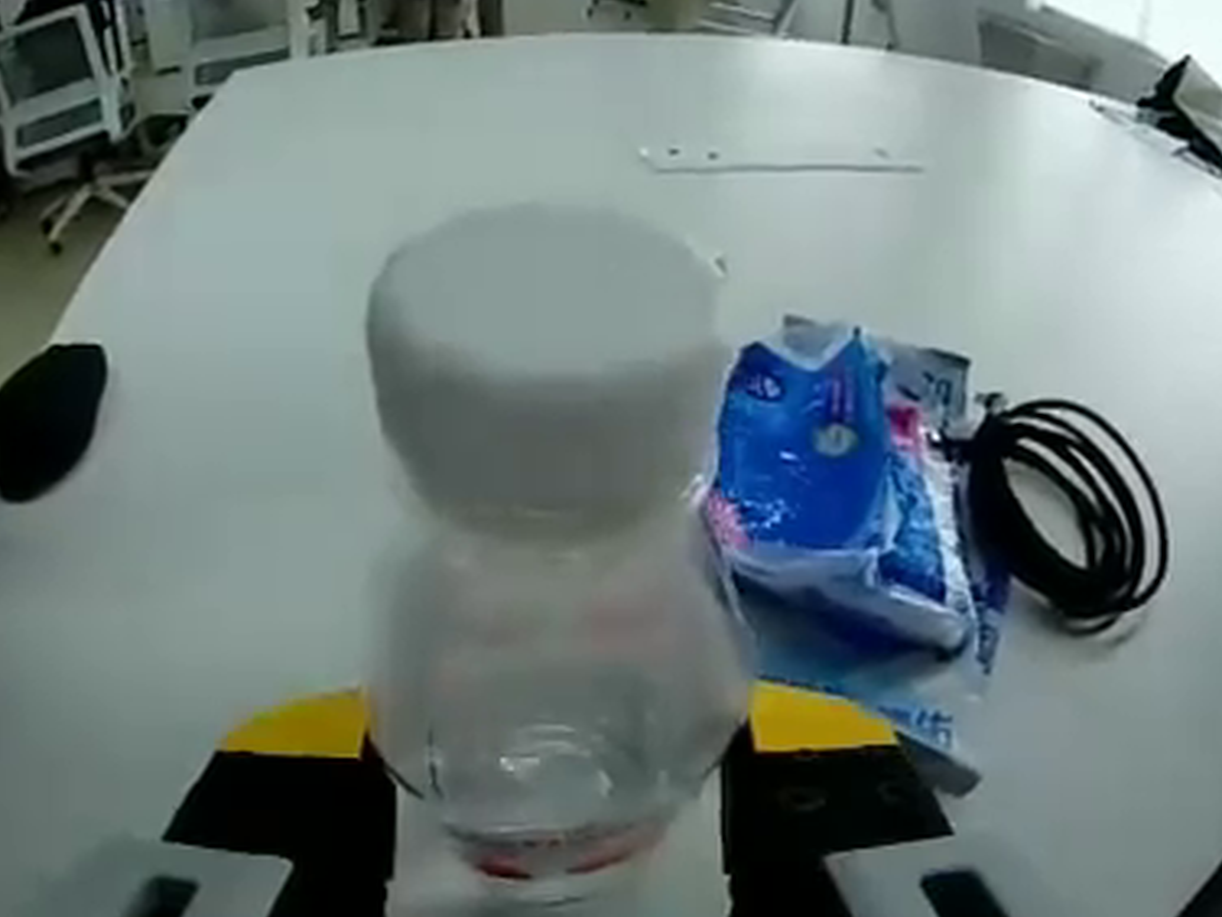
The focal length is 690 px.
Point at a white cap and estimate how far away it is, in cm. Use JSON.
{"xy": [550, 359], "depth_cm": 5.3}
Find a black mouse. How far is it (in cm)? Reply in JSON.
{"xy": [43, 411], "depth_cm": 26.7}
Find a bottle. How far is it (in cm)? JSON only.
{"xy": [557, 687], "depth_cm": 7.1}
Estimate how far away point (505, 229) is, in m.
0.065
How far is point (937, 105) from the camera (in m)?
0.791
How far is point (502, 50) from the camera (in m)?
0.876
